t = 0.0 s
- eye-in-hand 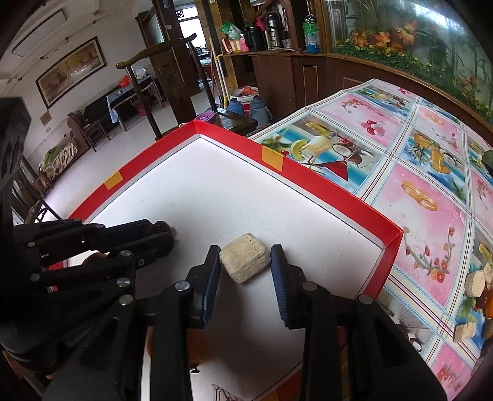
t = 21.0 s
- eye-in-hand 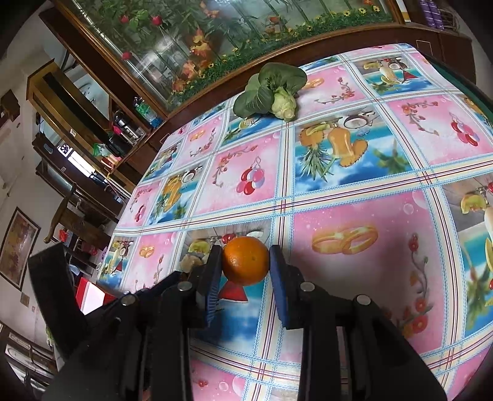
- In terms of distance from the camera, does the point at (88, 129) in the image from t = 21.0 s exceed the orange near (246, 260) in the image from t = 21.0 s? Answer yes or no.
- Yes
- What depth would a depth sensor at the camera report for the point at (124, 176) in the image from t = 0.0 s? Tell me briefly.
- 20.2 centimetres from the camera.
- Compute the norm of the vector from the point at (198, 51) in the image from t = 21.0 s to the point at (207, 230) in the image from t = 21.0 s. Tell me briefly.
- Close to 118.9 centimetres.
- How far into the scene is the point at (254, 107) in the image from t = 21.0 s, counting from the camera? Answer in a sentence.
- It's roughly 29.0 centimetres from the lens.
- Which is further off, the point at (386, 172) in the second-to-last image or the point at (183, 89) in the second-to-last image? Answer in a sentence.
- The point at (183, 89) in the second-to-last image is the more distant one.
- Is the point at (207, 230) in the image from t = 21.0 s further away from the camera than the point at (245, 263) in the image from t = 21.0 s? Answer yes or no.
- Yes
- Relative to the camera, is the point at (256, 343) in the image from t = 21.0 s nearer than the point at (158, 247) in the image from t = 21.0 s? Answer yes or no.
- Yes
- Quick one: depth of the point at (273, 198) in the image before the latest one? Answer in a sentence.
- I'd estimate 15.9 centimetres.
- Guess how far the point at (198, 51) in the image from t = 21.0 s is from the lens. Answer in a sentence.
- It's 86.9 centimetres away.
